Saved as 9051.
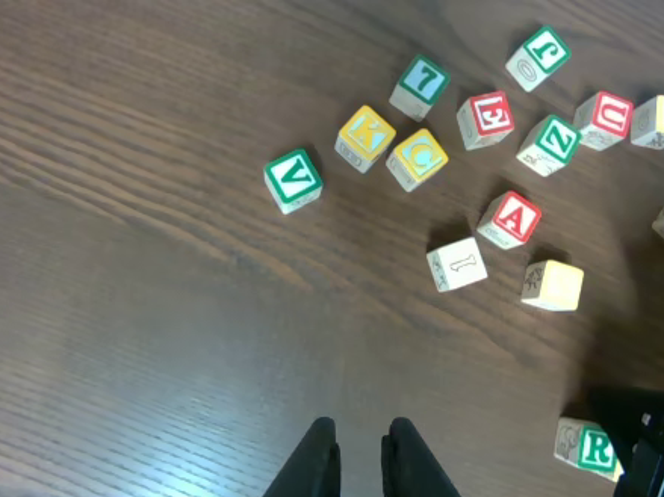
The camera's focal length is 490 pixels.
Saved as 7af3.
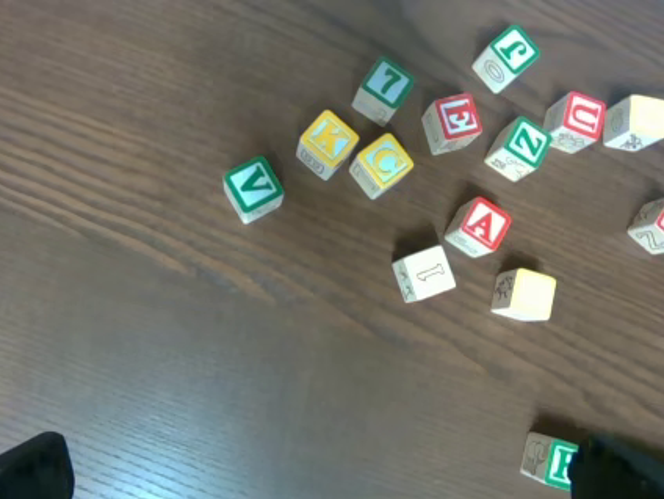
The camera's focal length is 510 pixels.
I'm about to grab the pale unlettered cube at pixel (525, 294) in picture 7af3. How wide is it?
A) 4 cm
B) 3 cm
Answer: A
